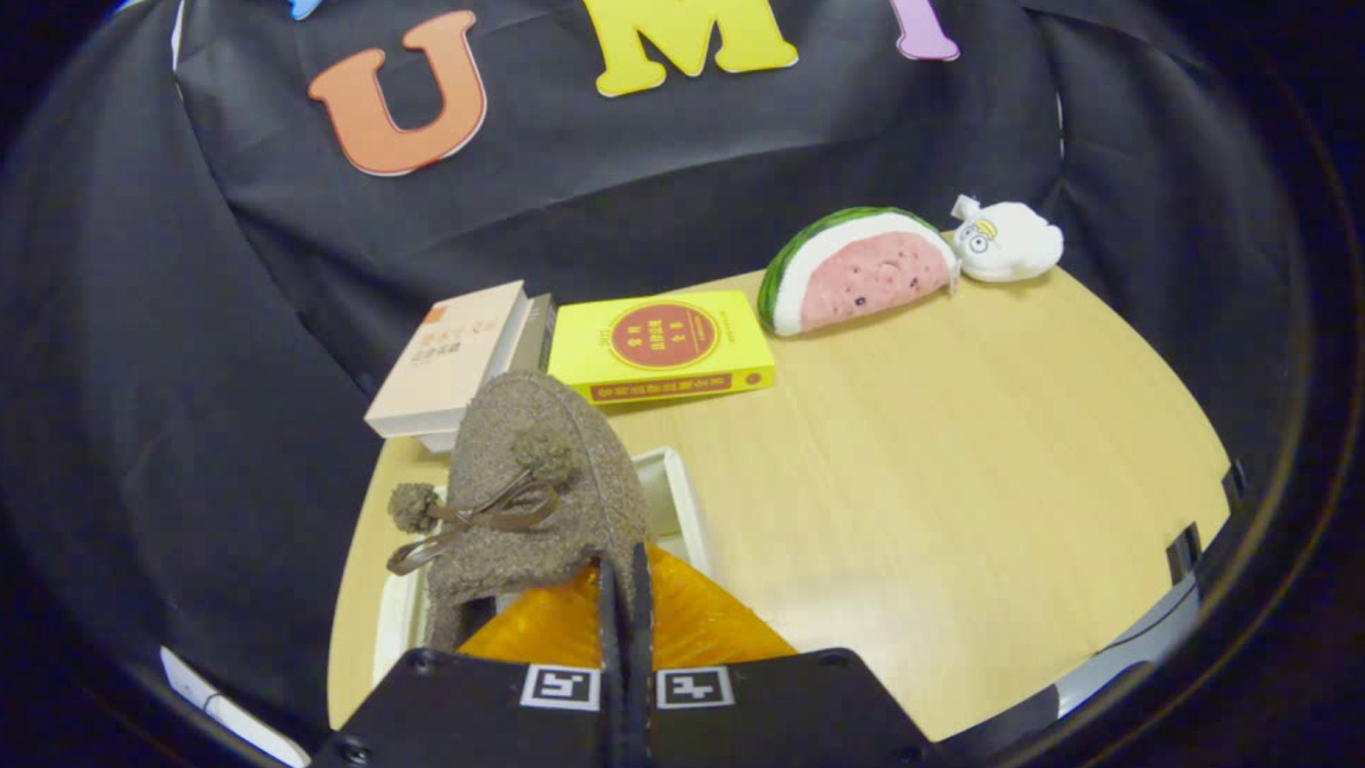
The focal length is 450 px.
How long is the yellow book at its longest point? 0.264 m
